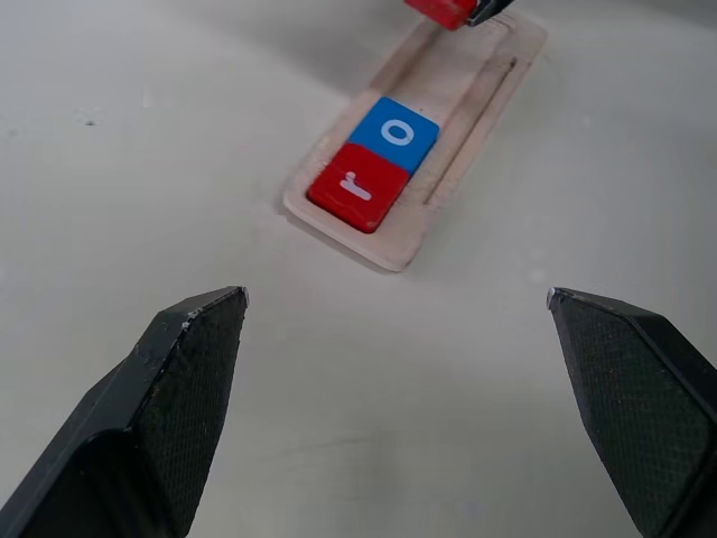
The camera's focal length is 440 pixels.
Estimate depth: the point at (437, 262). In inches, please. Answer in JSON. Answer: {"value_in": 7.1}
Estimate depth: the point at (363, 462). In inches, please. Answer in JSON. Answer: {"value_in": 5.8}
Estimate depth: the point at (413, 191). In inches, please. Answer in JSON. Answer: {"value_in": 7.4}
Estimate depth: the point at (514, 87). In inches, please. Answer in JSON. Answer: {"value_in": 8.6}
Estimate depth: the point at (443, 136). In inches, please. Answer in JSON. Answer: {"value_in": 7.9}
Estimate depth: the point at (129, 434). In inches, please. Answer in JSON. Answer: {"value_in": 2.2}
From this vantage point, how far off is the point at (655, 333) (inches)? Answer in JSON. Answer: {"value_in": 2.8}
